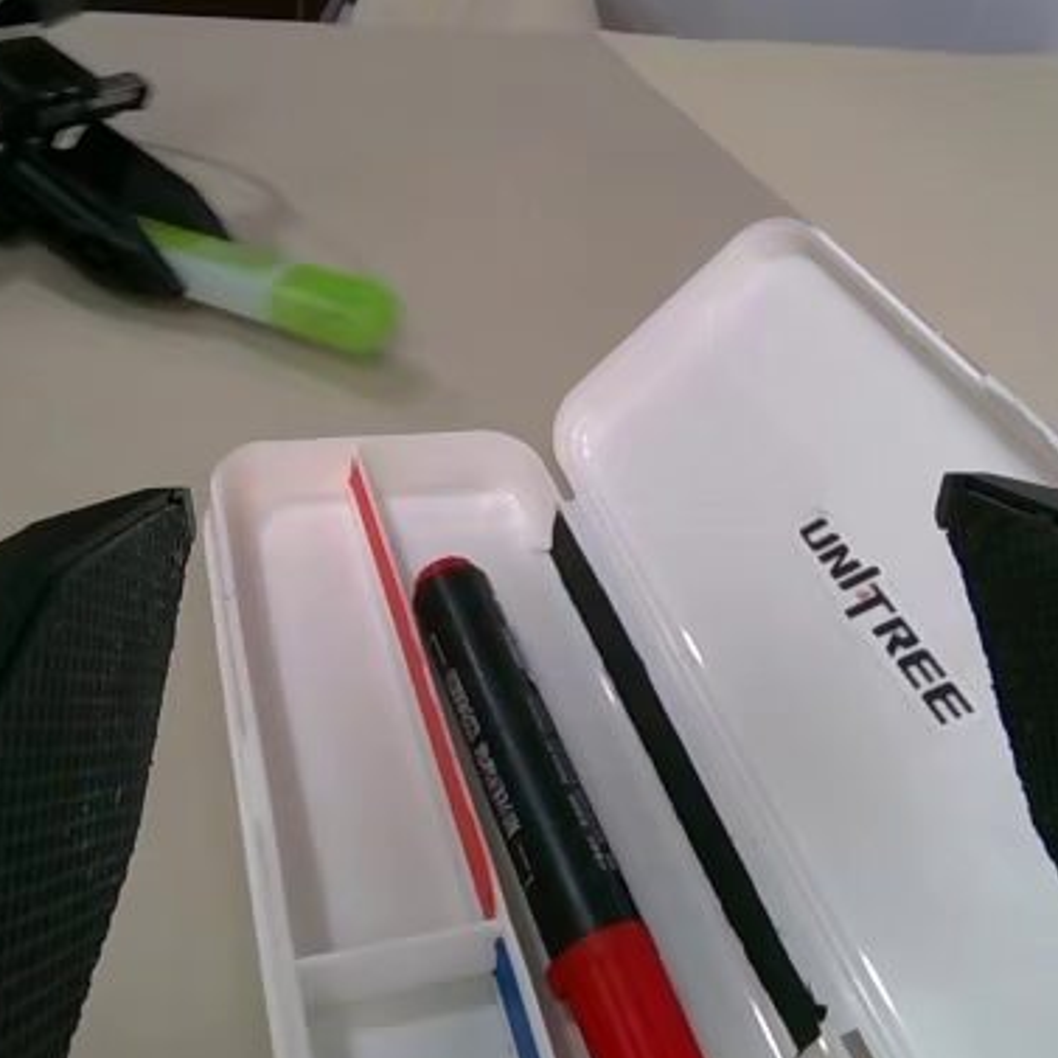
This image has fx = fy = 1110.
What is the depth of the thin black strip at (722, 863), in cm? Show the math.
Physical span ~ 13.2 cm
Endpoints: (553, 537), (814, 1040)
Span in the image = sqrt((814 - 553)**2 + (1040 - 537)**2) = 567 px
Distance = focal length * physical span / span in the image = 1110 * 13.2 / 567 = 25.8 cm
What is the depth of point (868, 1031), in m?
0.202
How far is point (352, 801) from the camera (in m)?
0.235
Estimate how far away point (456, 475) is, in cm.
31.5
